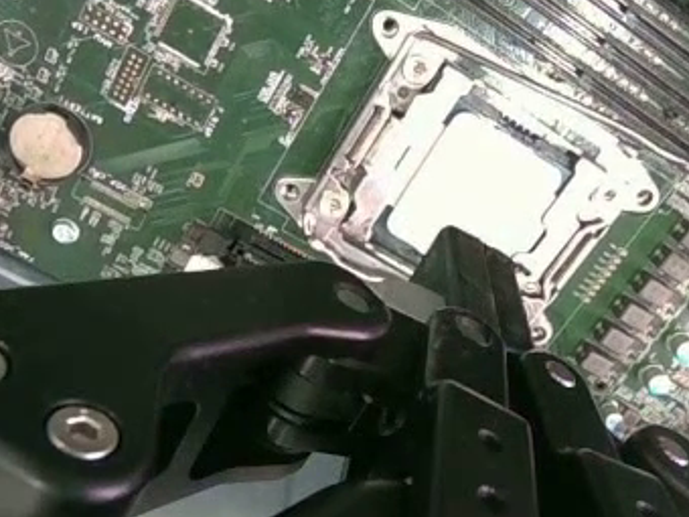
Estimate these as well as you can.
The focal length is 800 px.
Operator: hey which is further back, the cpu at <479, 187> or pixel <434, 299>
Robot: the cpu at <479, 187>
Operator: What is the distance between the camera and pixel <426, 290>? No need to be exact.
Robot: around 14 cm
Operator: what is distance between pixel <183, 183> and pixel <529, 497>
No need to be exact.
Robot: around 19 cm
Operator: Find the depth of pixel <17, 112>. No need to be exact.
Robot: around 24 cm
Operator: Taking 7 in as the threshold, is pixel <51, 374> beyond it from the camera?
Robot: no
